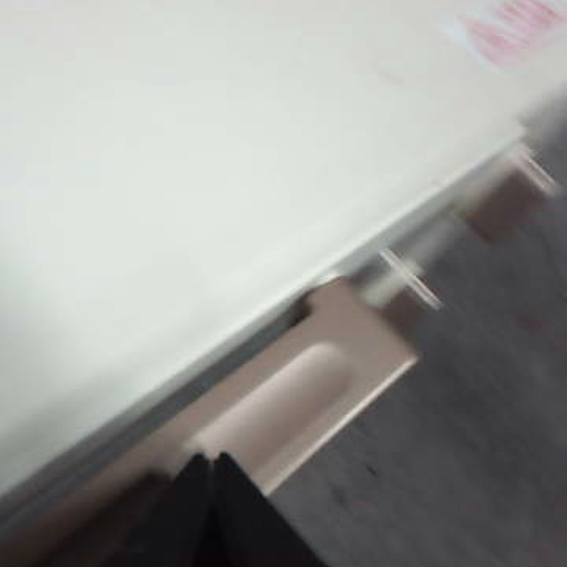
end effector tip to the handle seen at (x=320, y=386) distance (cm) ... 3
